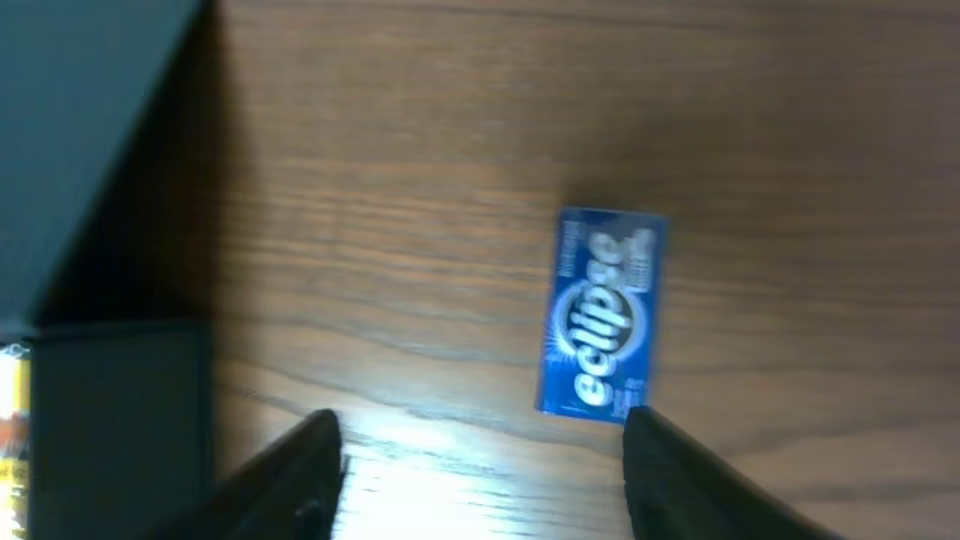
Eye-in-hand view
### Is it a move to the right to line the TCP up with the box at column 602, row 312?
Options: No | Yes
Yes

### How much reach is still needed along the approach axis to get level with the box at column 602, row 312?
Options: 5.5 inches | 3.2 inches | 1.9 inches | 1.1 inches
3.2 inches

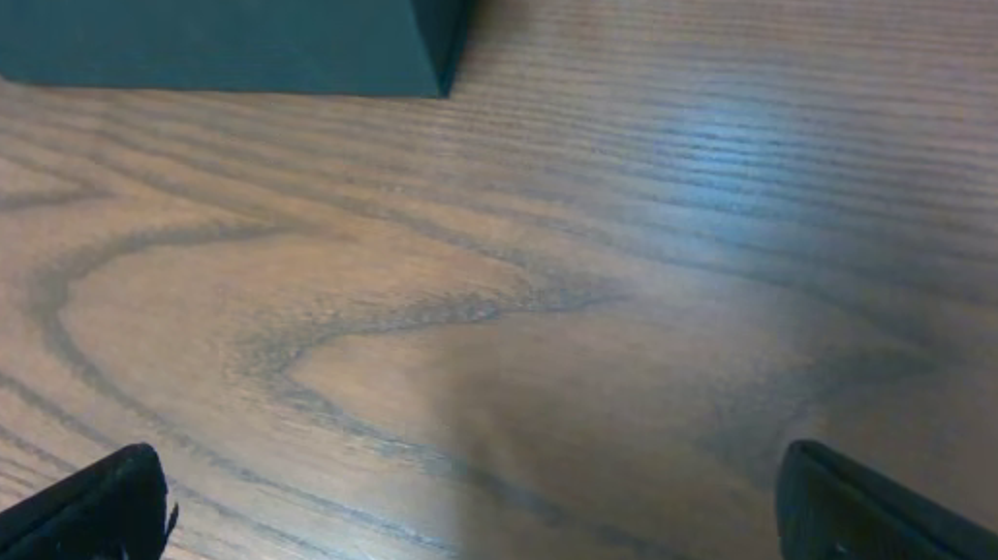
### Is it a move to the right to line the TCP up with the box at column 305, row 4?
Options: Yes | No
No

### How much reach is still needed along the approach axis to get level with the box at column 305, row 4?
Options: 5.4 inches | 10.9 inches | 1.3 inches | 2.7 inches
5.4 inches

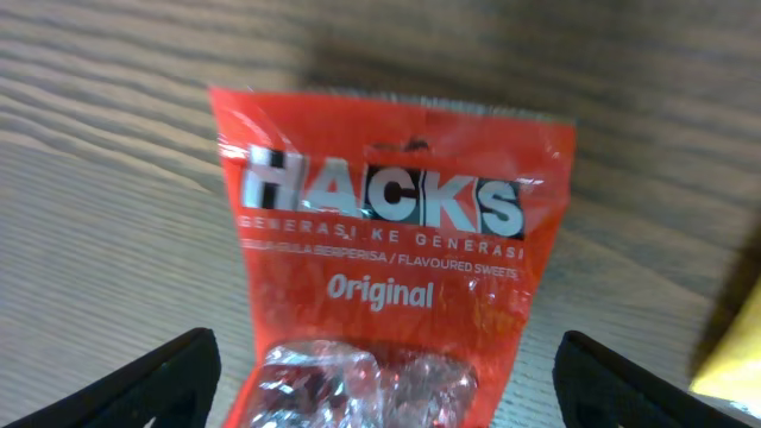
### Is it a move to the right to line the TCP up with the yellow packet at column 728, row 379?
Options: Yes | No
Yes

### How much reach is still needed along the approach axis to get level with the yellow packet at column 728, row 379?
0.7 inches

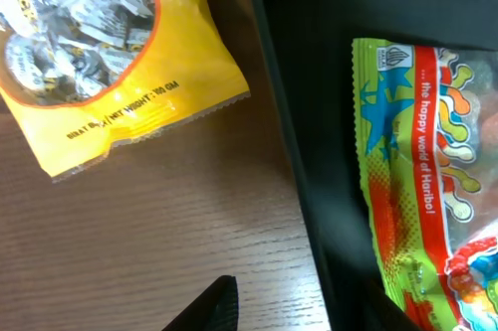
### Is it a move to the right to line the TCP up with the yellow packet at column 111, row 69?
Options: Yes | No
No

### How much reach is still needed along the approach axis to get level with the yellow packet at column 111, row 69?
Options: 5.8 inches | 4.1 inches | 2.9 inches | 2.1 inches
2.1 inches

